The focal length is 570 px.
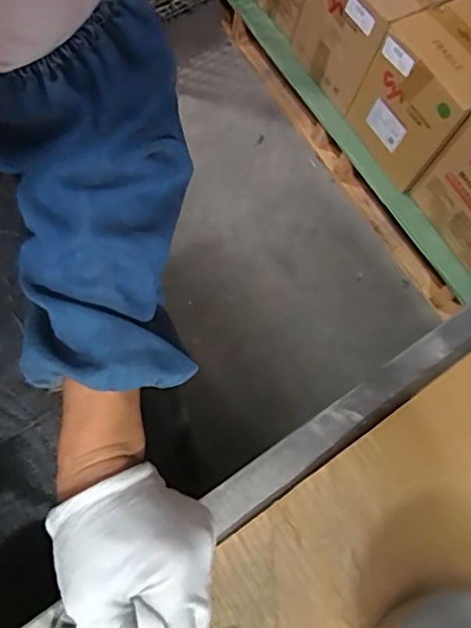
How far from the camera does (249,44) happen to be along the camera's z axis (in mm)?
1325

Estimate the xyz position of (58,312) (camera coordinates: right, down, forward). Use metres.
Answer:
(-0.100, -0.001, 0.317)

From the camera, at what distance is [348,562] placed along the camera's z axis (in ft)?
1.28

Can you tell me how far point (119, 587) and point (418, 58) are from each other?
979 millimetres

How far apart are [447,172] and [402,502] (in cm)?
81.4

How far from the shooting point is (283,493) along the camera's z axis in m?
0.40

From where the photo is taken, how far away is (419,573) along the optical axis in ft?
1.28

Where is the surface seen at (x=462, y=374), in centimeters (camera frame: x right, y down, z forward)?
(17.2, 4.4, 44.3)

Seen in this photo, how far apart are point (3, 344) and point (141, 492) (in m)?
0.15

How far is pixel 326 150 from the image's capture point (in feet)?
4.22

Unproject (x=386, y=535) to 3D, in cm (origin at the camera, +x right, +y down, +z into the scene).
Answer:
(10.0, 14.6, 39.7)

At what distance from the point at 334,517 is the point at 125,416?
0.548 ft

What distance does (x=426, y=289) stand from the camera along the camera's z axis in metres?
1.23

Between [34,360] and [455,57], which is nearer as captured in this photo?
[34,360]

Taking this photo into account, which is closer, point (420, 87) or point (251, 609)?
point (251, 609)

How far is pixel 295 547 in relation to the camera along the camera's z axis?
1.276 ft

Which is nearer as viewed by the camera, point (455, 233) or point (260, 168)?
point (455, 233)

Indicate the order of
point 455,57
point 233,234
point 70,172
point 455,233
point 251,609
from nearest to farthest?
point 70,172
point 251,609
point 455,57
point 455,233
point 233,234

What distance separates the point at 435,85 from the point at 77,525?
94.2 cm

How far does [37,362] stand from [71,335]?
23mm

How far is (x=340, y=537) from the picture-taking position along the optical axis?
394 millimetres

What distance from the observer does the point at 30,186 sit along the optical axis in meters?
0.34

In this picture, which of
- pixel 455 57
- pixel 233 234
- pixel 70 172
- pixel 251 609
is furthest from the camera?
pixel 233 234
